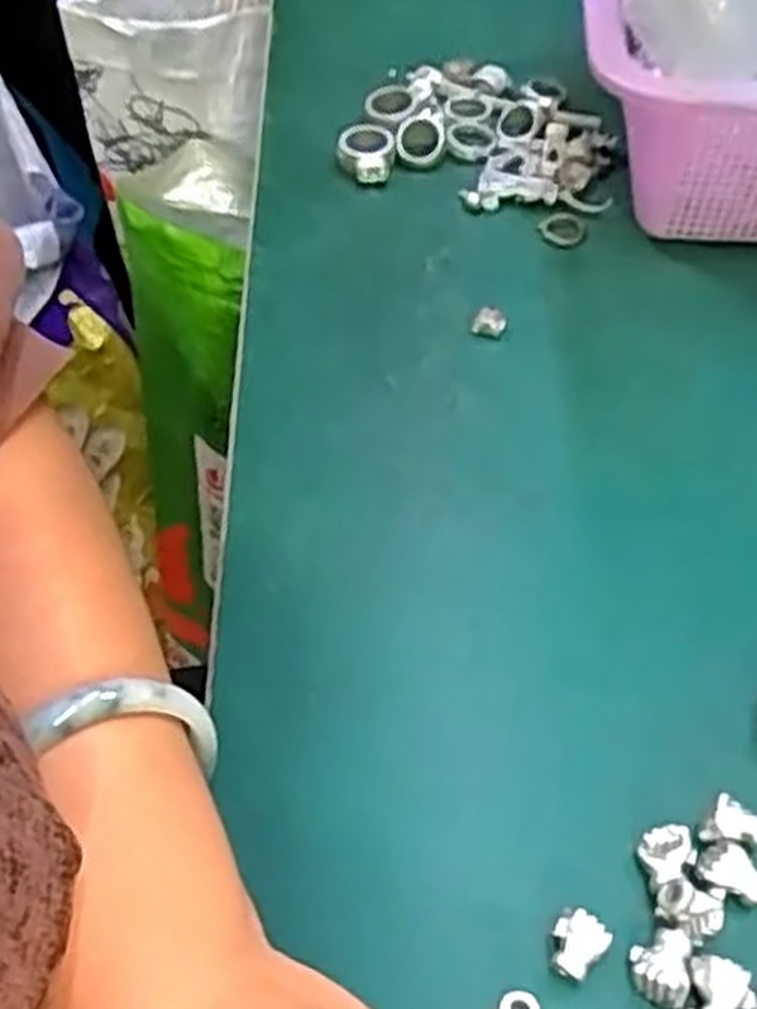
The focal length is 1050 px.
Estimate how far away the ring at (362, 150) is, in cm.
47.9
